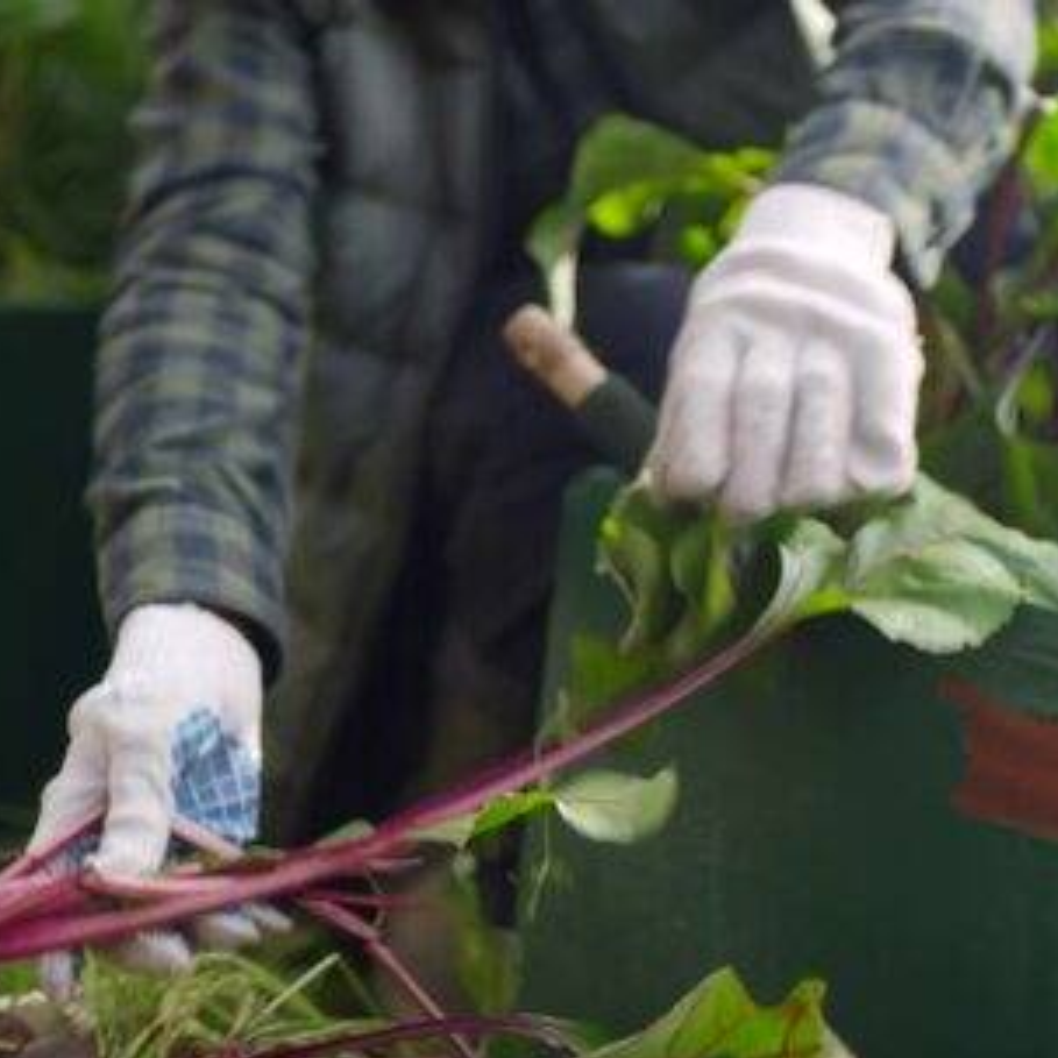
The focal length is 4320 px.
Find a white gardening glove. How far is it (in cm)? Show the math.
Location: (165, 762)
Opposite edges: (137, 965), (183, 605)
Span in the image = √((183 − 137)² + (965 − 605)²) = 363 px
Real span ≈ 14.5 cm
Distance from the camera = focal length × real span ÷ span in the image = 4320 × 14.5 ÷ 363 = 172.6 cm
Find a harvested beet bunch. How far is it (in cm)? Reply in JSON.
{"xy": [340, 878], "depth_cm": 165.4}
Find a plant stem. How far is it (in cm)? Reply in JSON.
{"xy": [375, 843], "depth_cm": 161.6}
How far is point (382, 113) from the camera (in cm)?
202.7
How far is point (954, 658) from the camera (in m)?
1.598
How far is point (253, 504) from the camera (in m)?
1.876
